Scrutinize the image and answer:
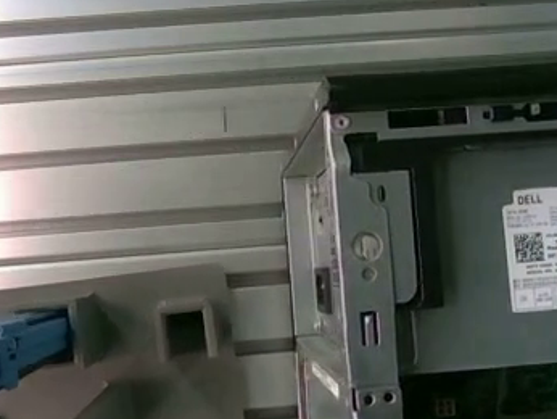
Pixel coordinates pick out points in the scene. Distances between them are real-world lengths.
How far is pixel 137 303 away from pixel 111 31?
16.4 centimetres

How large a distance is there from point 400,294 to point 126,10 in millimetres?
265

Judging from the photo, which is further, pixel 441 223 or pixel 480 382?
pixel 480 382

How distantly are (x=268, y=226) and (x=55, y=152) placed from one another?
0.439 ft

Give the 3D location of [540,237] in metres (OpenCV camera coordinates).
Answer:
(0.091, 0.010, 0.228)

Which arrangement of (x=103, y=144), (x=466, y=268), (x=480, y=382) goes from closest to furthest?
(x=466, y=268), (x=480, y=382), (x=103, y=144)

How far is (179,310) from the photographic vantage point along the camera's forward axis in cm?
32.9

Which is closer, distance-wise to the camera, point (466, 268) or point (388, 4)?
point (466, 268)

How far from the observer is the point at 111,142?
0.378m

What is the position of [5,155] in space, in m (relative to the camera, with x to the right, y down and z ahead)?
(-0.162, -0.032, 0.372)

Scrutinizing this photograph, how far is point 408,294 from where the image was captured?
21.1 cm

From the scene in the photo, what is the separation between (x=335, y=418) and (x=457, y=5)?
277 mm

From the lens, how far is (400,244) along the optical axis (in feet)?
0.694

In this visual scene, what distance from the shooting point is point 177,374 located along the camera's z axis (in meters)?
0.362

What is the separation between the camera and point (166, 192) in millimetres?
378

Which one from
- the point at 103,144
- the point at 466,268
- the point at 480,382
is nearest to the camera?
the point at 466,268

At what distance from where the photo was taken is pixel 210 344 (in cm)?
32.8

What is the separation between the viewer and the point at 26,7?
0.382 meters

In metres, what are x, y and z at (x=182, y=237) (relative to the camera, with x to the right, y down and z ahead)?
(-0.057, 0.017, 0.376)

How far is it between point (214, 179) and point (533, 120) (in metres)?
0.202

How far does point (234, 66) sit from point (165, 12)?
5.4 cm

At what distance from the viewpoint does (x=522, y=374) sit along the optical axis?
0.353 meters
